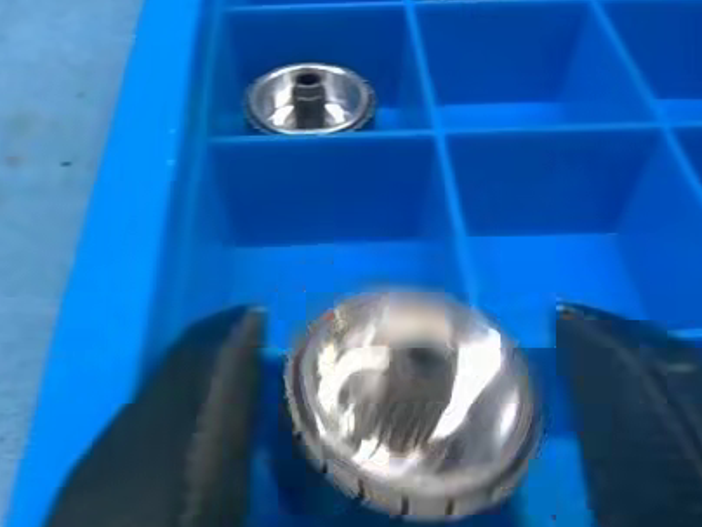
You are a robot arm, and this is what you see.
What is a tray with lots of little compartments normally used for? It is normally used for sorting and storing small parts so they stay separate.
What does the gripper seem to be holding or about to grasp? A shiny, round silver metal part with a notched rim is between its fingers, though it's unclear whether they are touching it.
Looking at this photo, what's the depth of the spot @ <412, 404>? 0.099 meters
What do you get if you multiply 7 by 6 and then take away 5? Thirty-seven
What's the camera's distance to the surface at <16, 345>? 0.166 meters
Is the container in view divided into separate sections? Yes, it is divided into several square compartments.
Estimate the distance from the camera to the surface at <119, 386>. 0.090 meters
